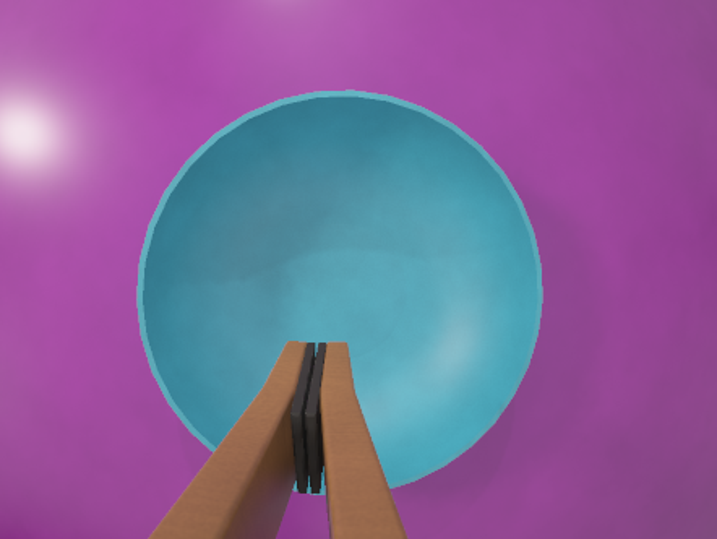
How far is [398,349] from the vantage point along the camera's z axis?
243 mm

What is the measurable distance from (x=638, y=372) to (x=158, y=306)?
0.334 metres

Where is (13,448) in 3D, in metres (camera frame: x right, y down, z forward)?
(-0.246, 0.132, 0.214)

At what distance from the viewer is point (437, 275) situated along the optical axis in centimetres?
24.2

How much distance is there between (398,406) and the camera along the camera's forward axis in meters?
0.231

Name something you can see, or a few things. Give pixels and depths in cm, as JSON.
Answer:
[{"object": "bowl", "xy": [344, 263], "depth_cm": 23.8}]

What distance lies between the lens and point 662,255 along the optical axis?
0.909 feet

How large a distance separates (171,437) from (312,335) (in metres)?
0.112

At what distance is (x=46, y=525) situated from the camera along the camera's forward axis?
0.218m

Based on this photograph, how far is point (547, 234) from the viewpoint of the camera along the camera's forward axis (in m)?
0.260

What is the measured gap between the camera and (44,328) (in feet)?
0.713

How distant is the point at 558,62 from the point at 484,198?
146 mm

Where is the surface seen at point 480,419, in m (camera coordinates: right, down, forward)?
(0.063, 0.077, 0.202)

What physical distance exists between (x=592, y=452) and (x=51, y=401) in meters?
0.391

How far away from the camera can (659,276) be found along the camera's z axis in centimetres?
27.7
